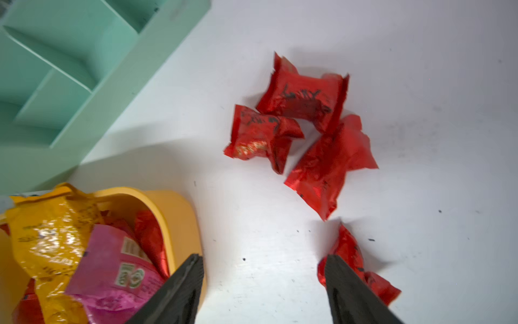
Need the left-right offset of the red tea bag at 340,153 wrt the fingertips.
For the red tea bag at 340,153: 7.0 centimeters to the right.
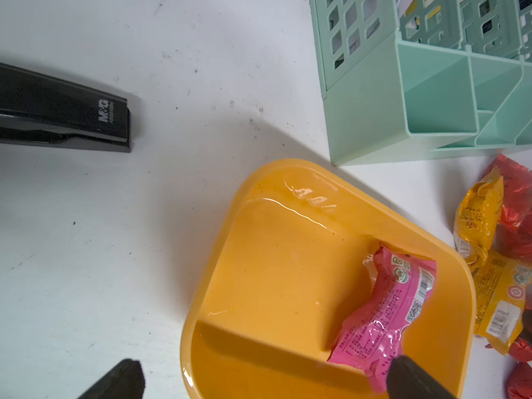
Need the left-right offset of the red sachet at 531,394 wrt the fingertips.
For the red sachet at 531,394: 33.0 centimeters to the right.
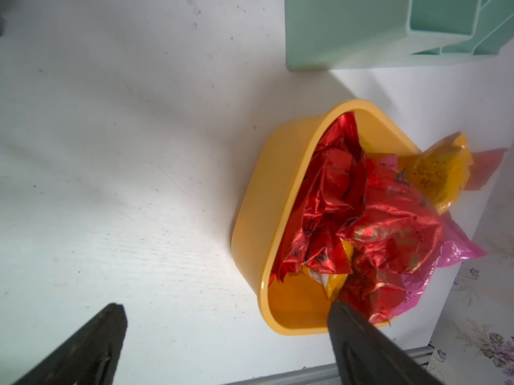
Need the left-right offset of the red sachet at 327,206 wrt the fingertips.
For the red sachet at 327,206: 5.9 centimeters to the right.
